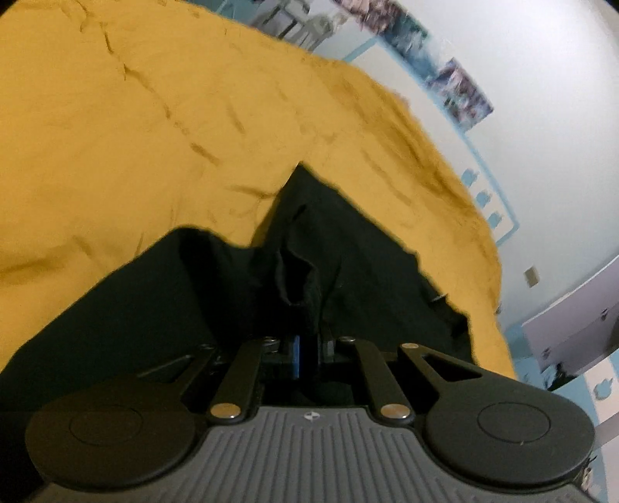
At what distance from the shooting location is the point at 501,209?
5.895 ft

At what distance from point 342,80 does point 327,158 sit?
1055 millimetres

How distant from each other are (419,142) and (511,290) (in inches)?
59.20

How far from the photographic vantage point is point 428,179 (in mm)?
1476

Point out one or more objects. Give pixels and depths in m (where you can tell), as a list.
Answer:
- black garment [341,247]
- yellow sheet [135,135]: 0.180 m

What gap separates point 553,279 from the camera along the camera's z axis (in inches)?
72.92

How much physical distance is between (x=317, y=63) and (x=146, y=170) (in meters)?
1.32

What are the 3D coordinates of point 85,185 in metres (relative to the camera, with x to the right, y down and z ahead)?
(-0.136, -0.046, 0.131)

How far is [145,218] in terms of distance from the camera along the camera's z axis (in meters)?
0.16

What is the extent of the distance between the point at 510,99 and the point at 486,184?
68.5 cm

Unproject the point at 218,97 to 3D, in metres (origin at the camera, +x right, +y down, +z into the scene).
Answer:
(-0.121, -0.210, 0.316)

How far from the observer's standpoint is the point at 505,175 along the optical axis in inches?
67.53

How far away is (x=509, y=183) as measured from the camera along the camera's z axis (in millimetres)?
1723

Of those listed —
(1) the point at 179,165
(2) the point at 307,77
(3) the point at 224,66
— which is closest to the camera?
(1) the point at 179,165

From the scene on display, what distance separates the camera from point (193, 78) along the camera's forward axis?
292 mm

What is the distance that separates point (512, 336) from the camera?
2.04 meters

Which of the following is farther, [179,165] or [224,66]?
[224,66]

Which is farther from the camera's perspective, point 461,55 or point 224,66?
point 461,55
